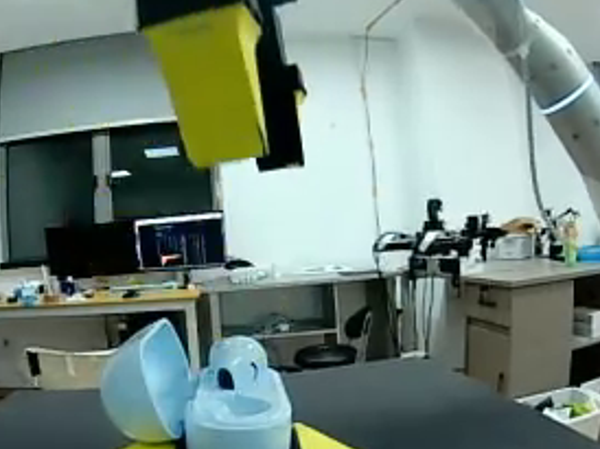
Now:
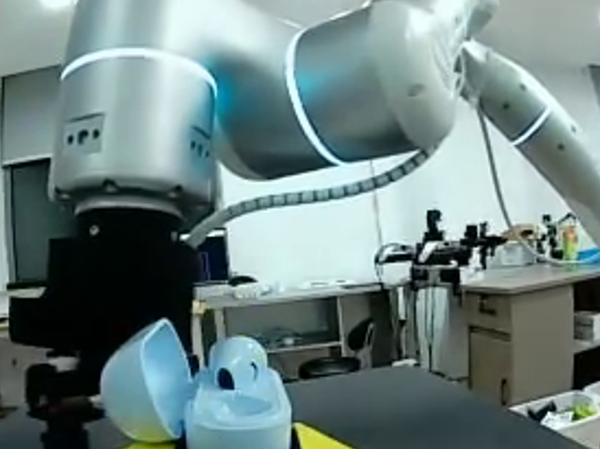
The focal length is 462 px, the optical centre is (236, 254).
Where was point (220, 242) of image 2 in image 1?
[216, 224]
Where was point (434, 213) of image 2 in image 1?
[435, 202]
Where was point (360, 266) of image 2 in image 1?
[358, 252]
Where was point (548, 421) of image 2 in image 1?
[547, 417]
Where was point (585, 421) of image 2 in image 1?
[582, 419]
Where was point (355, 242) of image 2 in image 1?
[354, 228]
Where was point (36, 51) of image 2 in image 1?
[35, 27]
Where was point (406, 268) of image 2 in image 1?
[404, 257]
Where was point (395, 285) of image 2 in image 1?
[393, 274]
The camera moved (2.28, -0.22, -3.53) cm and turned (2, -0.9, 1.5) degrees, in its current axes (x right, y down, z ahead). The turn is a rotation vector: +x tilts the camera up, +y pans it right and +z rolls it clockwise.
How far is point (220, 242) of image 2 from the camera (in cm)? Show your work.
Match in image 1: (216, 224)
Lens distortion: small
With the camera's turn undone = (216, 224) rotated by (-2, 0.9, -1.5) degrees = (223, 241)
Disparity in x = 223 − 220 = 3 px, too small to triangulate
Depth by eye ≈ 275.9 cm
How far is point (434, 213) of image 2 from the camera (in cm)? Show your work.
Match in image 1: (435, 202)
Lens distortion: too large to triangulate
Depth by eye ≈ 218.9 cm
